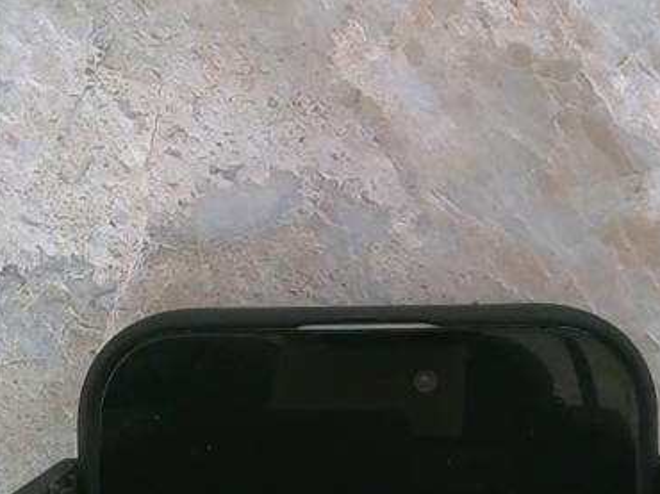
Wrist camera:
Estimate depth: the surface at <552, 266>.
Roughly 10.0 cm from the viewpoint.

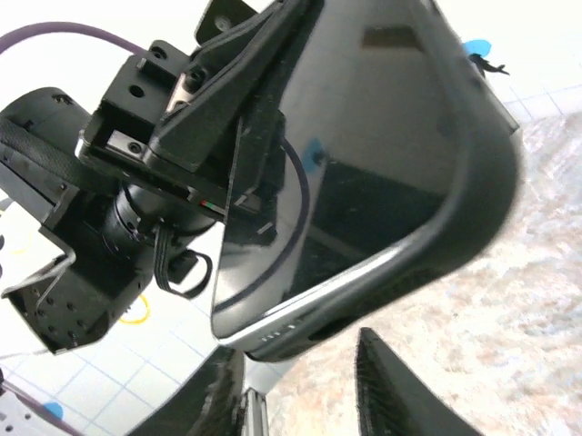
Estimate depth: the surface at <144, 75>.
Roughly 16.1 cm from the viewpoint.

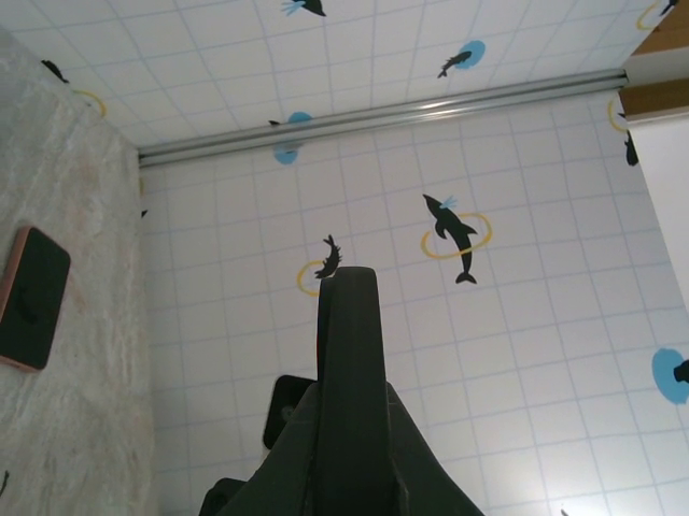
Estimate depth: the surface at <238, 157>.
Roughly 83.4 cm from the viewpoint.

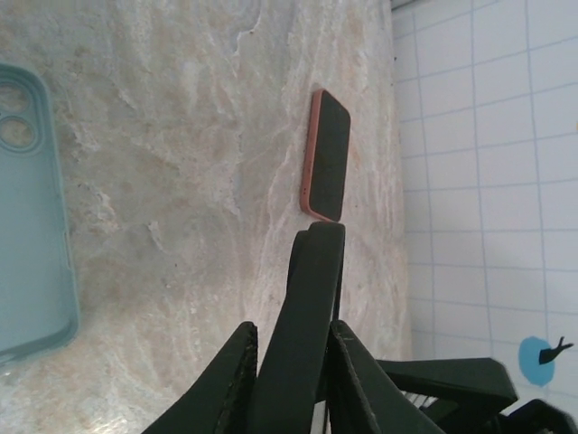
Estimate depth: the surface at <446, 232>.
Roughly 65.8 cm from the viewpoint.

